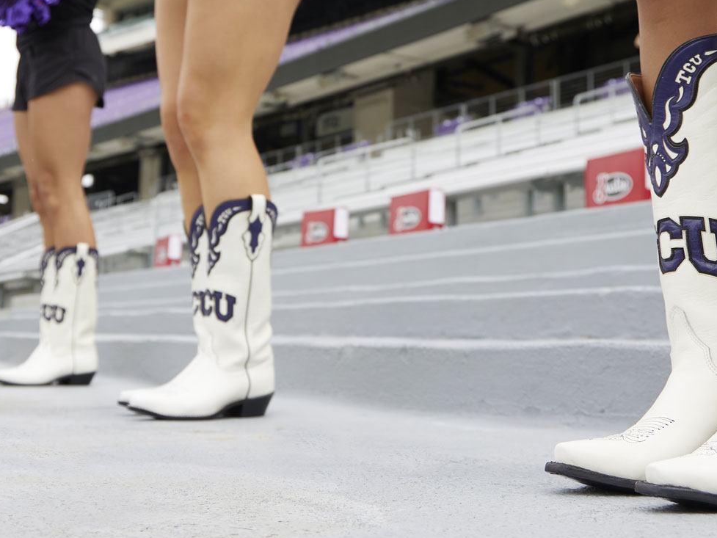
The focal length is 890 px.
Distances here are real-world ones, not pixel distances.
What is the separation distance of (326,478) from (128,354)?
78.0 inches

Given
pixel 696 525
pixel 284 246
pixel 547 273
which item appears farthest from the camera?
pixel 284 246

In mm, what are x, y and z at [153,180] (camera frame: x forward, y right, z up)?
(21478, -5068, 2168)

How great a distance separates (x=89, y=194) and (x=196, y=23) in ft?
72.1

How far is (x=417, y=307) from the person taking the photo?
237 cm

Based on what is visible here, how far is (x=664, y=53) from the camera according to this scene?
1.07m

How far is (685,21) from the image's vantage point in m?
1.05

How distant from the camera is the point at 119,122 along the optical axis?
18.6m

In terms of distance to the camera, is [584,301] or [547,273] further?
[547,273]

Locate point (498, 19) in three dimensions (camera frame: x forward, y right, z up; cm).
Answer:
(1507, 233, 420)

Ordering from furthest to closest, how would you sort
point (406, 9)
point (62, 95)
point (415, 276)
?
point (406, 9) > point (415, 276) > point (62, 95)

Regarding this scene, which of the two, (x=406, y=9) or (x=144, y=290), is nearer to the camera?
(x=144, y=290)

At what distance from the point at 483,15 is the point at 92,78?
12.1m

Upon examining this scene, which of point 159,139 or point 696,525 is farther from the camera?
point 159,139

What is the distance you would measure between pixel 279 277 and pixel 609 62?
13.3 metres

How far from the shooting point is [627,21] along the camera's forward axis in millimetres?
16595

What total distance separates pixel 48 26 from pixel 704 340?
2.10 metres

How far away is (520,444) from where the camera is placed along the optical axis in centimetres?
134

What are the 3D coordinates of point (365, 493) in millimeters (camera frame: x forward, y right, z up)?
(872, 6, -217)

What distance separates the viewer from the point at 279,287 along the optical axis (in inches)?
188

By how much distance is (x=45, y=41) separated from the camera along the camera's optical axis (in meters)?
2.48

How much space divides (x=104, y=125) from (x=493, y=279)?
17549mm

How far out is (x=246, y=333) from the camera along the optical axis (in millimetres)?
1645
